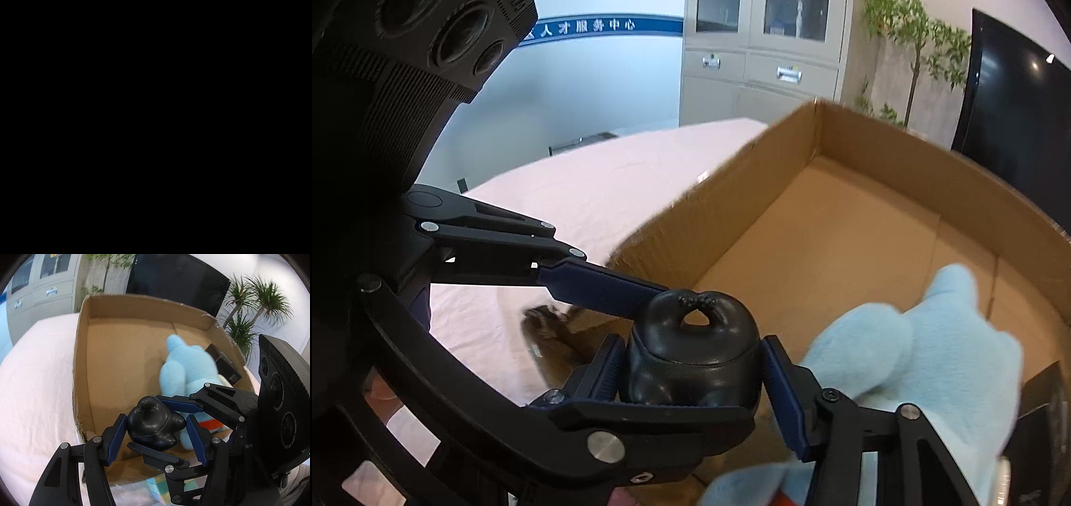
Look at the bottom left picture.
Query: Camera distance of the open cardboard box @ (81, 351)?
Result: About 169 millimetres.
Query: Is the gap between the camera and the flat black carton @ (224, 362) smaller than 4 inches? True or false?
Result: False.
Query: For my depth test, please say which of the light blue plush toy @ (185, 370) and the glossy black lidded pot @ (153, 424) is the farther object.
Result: The light blue plush toy is more distant.
